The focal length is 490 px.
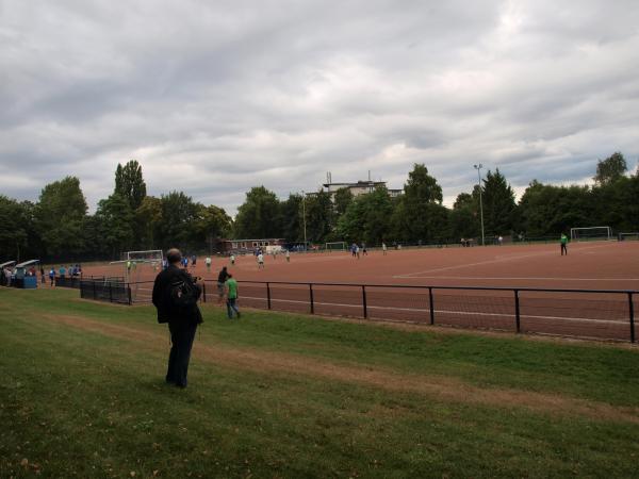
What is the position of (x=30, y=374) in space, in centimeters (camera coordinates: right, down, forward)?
(-405, 189, 691)

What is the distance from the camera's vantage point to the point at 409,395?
6.77m

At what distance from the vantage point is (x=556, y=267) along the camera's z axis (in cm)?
2853

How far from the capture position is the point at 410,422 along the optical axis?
542 cm

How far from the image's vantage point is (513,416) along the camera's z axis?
5.93 m

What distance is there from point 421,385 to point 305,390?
6.51 ft

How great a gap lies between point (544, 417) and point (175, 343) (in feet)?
15.2

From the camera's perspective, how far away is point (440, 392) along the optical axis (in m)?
7.22

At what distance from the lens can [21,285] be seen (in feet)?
127

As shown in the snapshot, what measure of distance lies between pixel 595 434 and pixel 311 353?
6.45 m

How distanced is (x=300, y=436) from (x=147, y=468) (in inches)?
55.6

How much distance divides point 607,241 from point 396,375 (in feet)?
212

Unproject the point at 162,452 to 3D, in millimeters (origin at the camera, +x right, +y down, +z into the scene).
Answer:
(-1361, 1850, 4270)

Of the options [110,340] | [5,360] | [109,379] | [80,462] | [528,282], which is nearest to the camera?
[80,462]

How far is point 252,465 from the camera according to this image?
408cm

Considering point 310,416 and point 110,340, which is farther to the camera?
point 110,340

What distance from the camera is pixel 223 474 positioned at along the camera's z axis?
3.93 m

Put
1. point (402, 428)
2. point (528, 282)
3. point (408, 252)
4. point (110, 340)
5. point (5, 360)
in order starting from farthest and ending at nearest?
point (408, 252), point (528, 282), point (110, 340), point (5, 360), point (402, 428)

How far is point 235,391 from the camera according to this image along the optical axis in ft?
20.8

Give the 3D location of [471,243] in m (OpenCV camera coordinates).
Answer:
(23.46, 0.58, 76.19)

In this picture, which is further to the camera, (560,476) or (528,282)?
(528,282)

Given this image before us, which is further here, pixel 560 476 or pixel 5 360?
pixel 5 360

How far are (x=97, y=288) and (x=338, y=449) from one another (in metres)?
26.0
